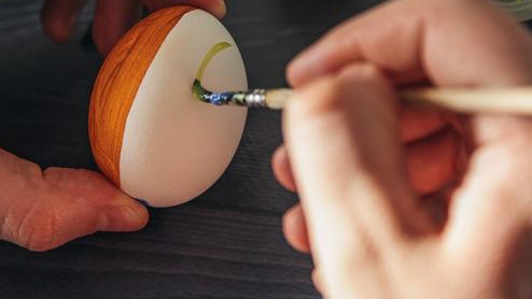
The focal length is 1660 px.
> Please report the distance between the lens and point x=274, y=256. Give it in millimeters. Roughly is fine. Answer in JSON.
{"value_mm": 491}
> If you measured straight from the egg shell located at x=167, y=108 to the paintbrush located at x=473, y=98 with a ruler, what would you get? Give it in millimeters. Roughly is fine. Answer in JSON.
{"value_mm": 121}
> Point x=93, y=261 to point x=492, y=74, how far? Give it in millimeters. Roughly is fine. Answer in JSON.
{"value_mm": 161}
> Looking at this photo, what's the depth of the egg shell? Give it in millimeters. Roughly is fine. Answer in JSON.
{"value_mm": 481}
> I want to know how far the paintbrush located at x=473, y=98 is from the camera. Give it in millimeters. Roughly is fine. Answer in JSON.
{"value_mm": 382}
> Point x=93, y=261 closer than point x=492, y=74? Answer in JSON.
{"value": false}
